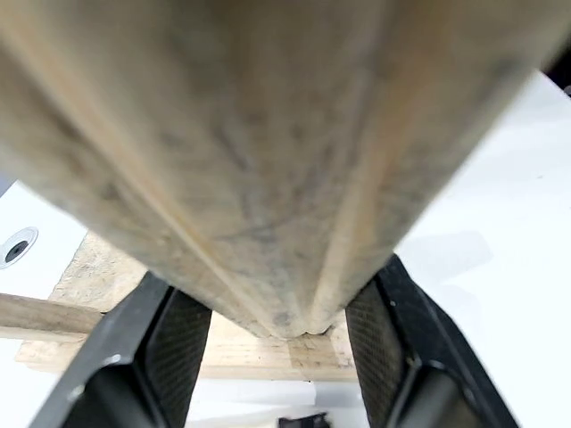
In this image, the depth of the point at (x=110, y=265) is roughly 209mm.
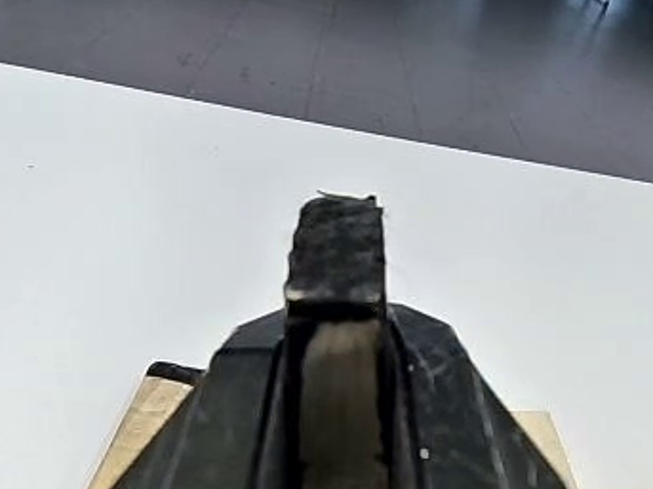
In this image, the depth of the point at (x=364, y=446) is roughly 76mm.
